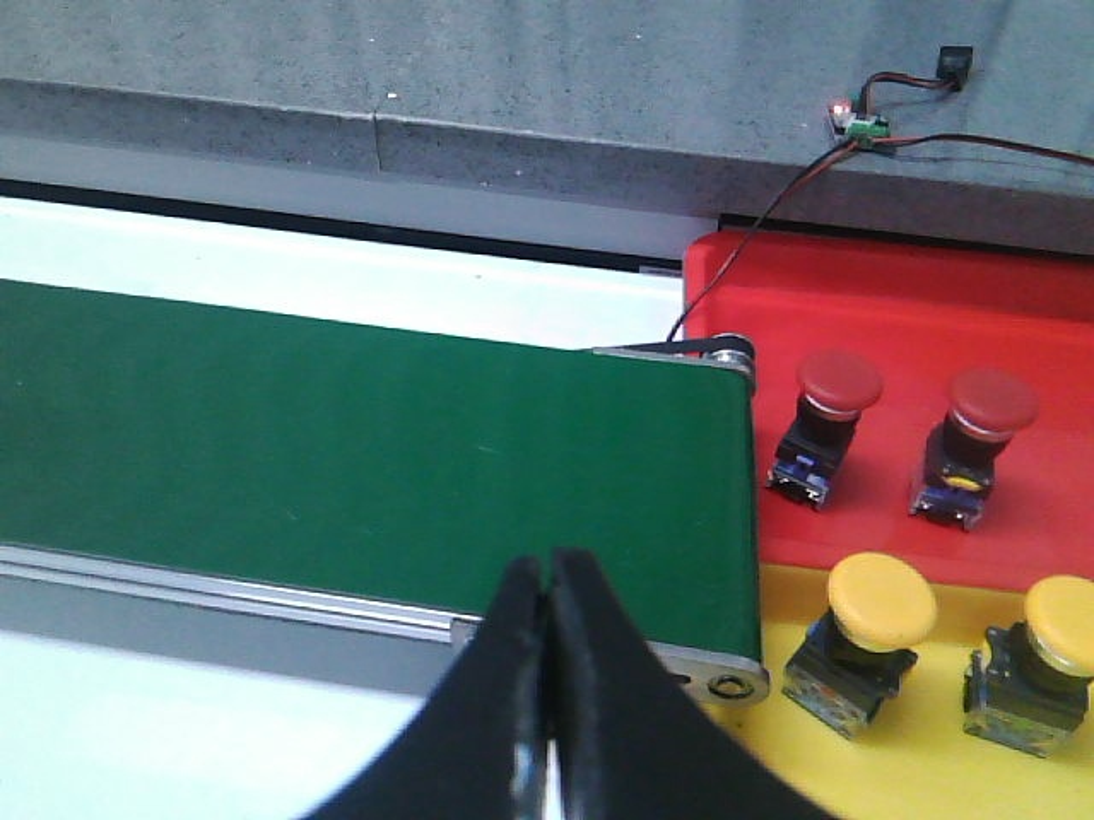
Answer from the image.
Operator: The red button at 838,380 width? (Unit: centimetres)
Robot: 3.6 centimetres
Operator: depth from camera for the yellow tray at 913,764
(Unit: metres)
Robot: 0.334 metres
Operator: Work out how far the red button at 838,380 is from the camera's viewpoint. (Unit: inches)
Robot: 15.1 inches
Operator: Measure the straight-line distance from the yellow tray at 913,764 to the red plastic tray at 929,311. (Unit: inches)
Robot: 11.8 inches
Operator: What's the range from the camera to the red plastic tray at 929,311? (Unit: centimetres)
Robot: 53.8 centimetres
